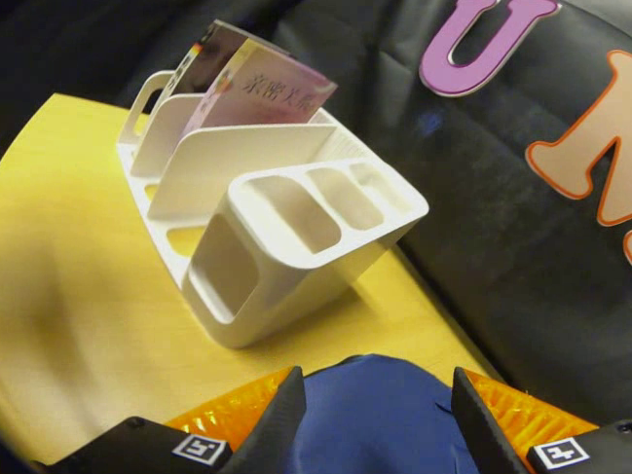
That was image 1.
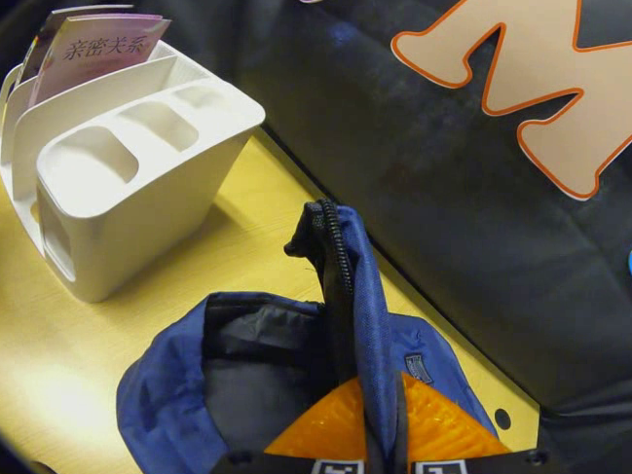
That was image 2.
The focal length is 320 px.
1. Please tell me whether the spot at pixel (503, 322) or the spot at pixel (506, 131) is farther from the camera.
spot at pixel (503, 322)
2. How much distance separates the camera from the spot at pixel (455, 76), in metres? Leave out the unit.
0.318
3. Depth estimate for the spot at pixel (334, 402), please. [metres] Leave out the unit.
0.106
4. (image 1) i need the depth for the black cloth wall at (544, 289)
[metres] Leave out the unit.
0.384
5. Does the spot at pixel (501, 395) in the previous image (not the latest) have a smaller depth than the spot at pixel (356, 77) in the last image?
Yes.
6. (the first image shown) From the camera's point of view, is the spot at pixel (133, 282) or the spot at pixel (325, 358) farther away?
spot at pixel (325, 358)
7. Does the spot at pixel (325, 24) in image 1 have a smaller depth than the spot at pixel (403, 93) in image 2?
No.
